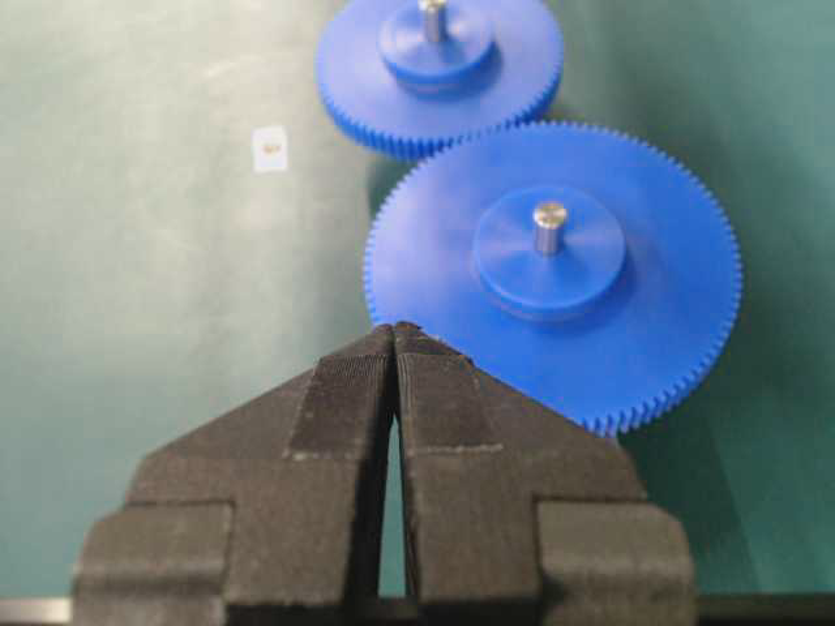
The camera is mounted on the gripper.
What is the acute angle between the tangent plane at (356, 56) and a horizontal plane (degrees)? approx. 2°
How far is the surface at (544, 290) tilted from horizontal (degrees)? approx. 0°
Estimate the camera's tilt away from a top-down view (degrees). approx. 33°
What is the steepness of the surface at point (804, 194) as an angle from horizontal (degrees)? approx. 0°
